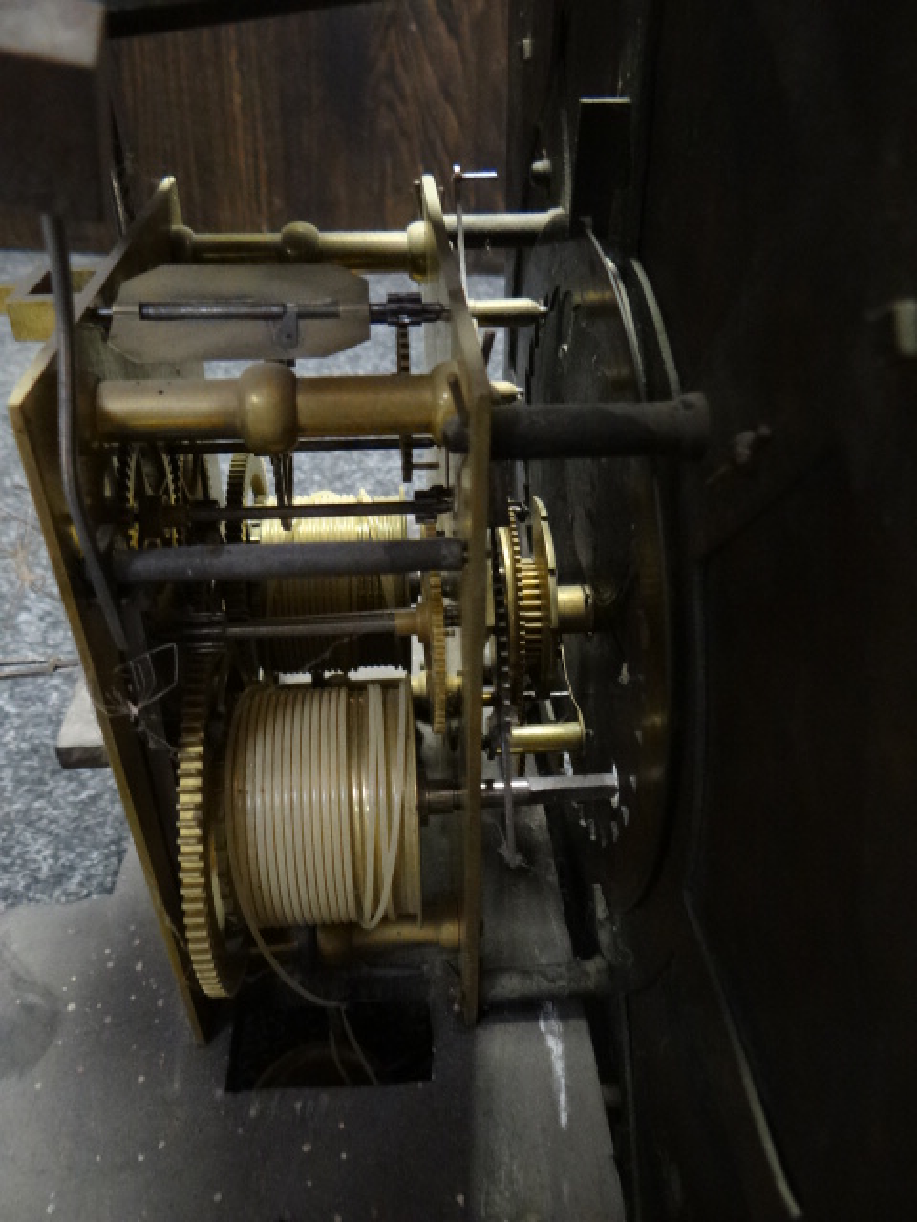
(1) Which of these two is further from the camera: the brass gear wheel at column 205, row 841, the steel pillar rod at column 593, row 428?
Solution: The brass gear wheel.
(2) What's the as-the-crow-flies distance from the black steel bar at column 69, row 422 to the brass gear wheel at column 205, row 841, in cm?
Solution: Around 9 cm.
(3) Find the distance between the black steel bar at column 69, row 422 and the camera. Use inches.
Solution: Maybe 9 in.
